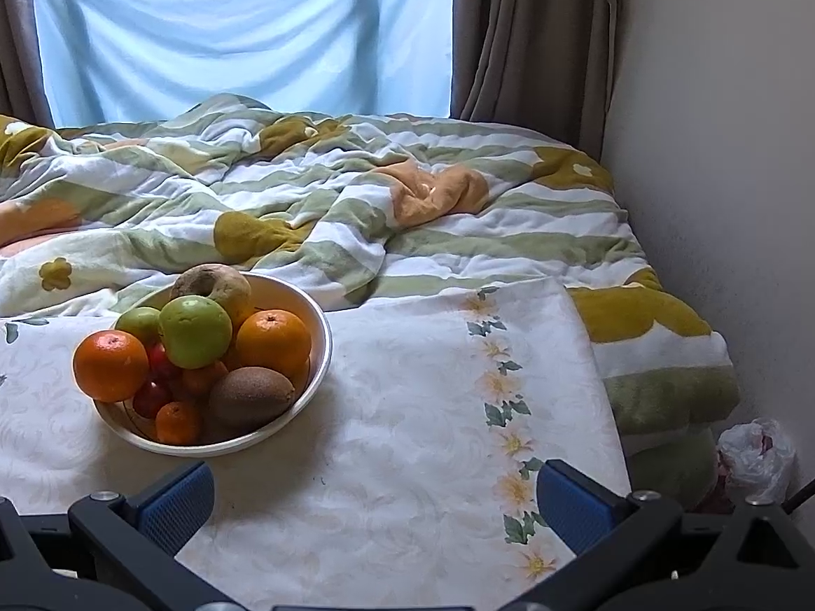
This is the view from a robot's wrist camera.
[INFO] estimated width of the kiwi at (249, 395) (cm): 5.6
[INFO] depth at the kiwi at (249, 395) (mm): 349
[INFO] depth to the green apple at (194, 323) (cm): 35.3
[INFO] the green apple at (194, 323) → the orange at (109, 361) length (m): 0.069
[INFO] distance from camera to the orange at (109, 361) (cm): 33.9
